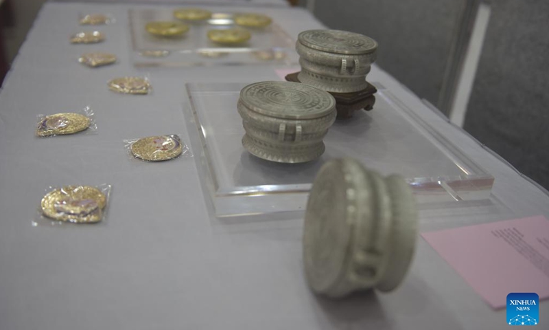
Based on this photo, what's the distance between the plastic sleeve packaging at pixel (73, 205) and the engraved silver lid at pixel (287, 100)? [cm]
24.6 cm

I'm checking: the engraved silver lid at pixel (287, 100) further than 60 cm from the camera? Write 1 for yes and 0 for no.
1

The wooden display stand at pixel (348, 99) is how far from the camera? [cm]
91.5 cm

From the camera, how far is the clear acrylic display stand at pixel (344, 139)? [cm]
91.1 cm

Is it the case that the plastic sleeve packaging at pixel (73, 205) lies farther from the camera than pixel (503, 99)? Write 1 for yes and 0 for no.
0

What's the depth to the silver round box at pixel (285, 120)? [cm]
75.9 cm

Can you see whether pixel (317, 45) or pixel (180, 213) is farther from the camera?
pixel (317, 45)

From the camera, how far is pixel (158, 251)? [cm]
69.9 cm

